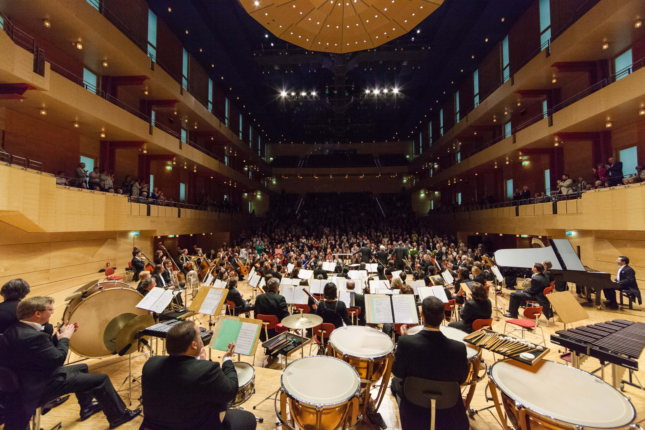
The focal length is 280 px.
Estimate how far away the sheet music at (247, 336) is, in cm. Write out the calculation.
Opposite edges: (251, 323), (242, 354)
Physical size ≈ 34.1 cm
Size in pixels = √((251 − 242)² + (354 − 323)²) = 32 px
Distance = focal length × physical size / size in pixels = 280 × 34.1 / 32 = 298.4 cm
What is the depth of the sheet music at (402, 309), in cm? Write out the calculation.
Opposite edges: (400, 297), (403, 322)
Physical size ≈ 31.2 cm
Size in pixels = √((403 − 400)² + (322 − 297)²) = 25 px
Distance = focal length × physical size / size in pixels = 280 × 31.2 / 25 = 349.4 cm
